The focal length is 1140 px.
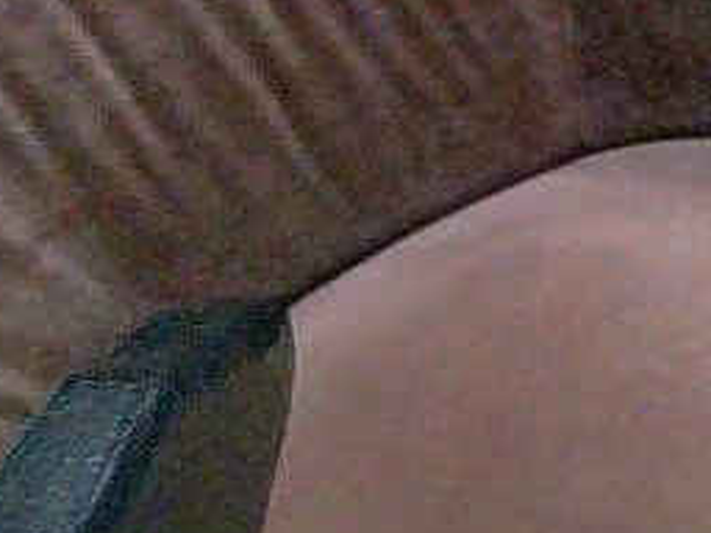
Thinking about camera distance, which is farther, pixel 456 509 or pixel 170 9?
pixel 170 9

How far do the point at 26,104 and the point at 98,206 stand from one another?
0.068 meters

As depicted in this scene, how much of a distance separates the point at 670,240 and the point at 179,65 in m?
0.300

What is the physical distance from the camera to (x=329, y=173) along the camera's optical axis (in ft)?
2.348

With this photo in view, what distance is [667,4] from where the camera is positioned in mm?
643

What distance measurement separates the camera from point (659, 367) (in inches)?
21.81

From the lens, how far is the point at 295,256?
0.738m

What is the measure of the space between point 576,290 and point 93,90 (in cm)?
29.4

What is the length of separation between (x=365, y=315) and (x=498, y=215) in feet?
0.348

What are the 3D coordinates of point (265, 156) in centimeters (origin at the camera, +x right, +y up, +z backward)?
(-5.3, 6.6, -70.4)

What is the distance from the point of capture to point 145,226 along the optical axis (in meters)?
0.700

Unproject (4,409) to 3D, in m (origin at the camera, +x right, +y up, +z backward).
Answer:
(-0.186, -0.077, -0.660)

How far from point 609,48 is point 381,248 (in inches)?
7.76

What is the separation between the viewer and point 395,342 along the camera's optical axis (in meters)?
0.669

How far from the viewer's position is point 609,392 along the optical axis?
1.822 ft

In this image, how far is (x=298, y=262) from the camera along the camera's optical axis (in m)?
0.740

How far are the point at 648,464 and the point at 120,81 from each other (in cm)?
36.8

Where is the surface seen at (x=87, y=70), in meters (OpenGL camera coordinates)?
(-0.148, 0.111, -0.672)

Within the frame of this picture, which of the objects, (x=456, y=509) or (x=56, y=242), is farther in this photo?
(x=56, y=242)

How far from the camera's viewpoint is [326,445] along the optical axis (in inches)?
24.74
